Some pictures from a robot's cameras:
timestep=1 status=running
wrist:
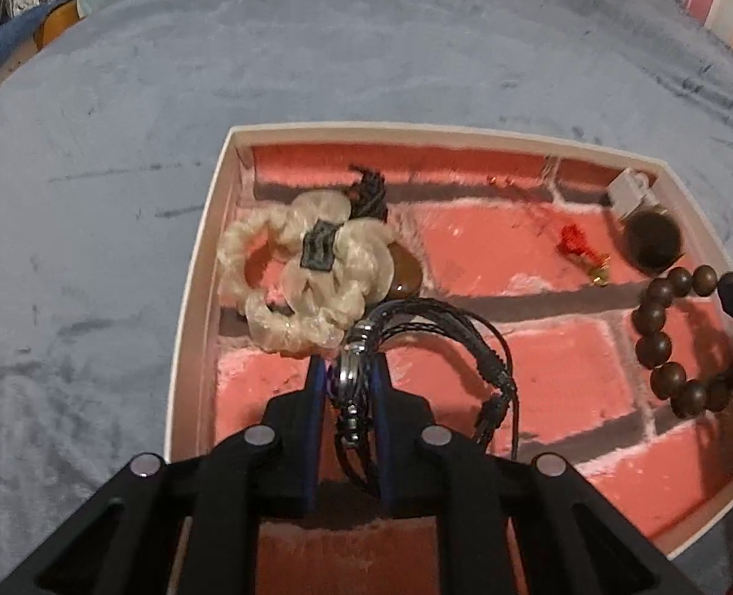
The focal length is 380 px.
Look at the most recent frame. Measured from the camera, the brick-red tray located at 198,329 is 0.131 m away.
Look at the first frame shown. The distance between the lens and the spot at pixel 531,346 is 0.166 m.
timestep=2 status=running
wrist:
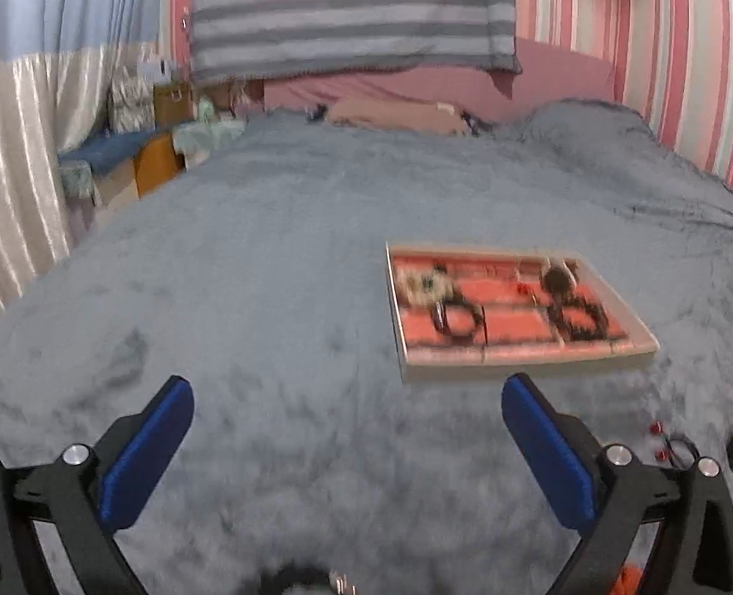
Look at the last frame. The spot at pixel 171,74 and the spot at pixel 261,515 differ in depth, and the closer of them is the spot at pixel 261,515.
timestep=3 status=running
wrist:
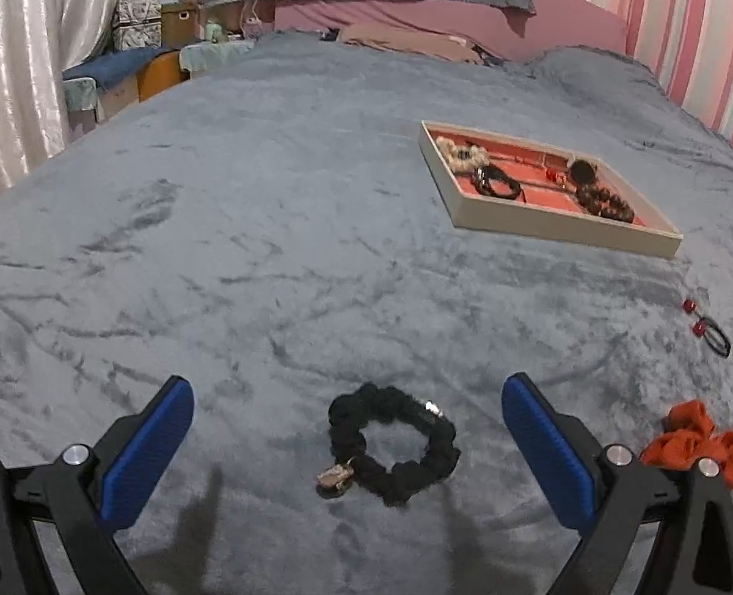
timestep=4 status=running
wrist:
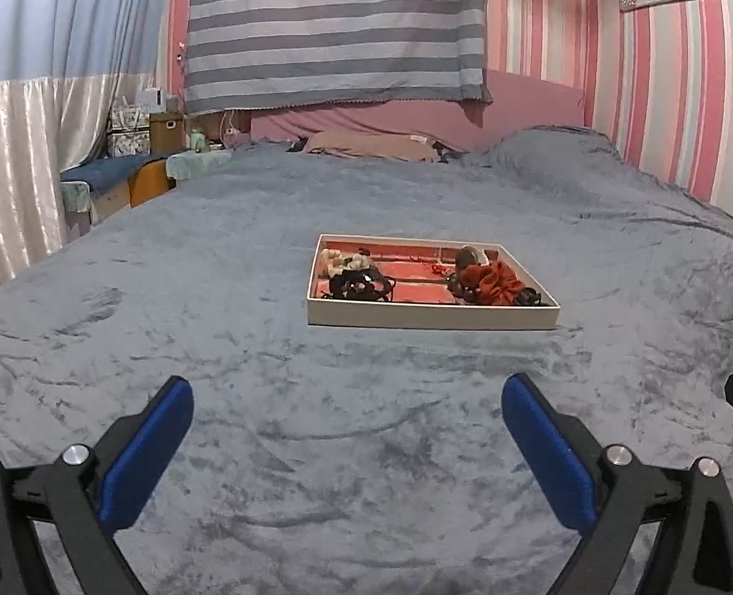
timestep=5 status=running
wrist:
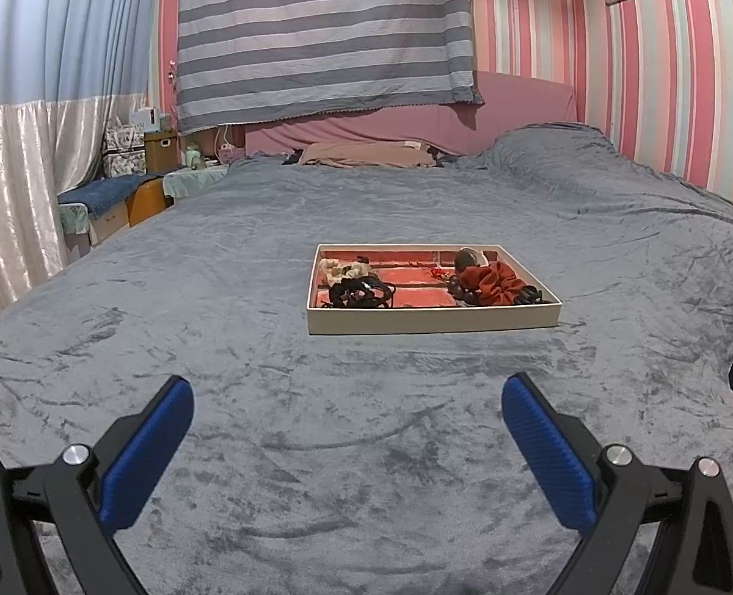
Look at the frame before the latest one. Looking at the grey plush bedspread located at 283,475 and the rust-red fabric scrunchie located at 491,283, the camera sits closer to the grey plush bedspread.
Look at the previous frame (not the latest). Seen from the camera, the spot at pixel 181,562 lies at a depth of 0.178 m.
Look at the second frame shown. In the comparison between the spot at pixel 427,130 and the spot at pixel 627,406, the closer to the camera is the spot at pixel 627,406.
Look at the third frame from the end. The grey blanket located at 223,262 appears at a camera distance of 0.269 m.
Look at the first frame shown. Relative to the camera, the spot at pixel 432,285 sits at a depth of 0.179 m.
